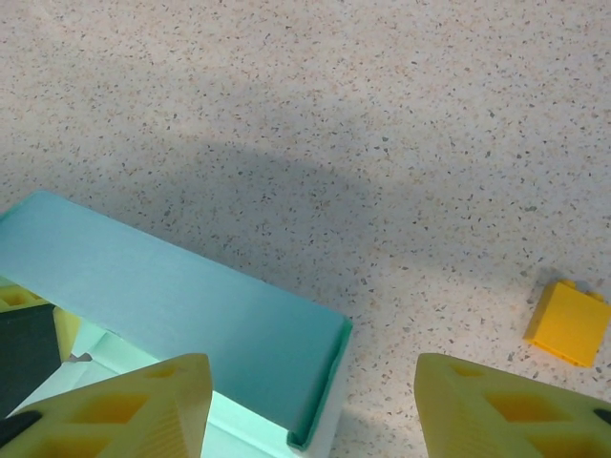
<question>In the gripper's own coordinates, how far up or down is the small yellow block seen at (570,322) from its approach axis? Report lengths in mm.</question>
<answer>67 down</answer>
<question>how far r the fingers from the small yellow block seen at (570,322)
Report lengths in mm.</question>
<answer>190</answer>
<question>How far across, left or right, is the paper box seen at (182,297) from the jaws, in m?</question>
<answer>0.048 left</answer>
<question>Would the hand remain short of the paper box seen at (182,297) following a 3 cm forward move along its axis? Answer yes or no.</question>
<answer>Yes</answer>
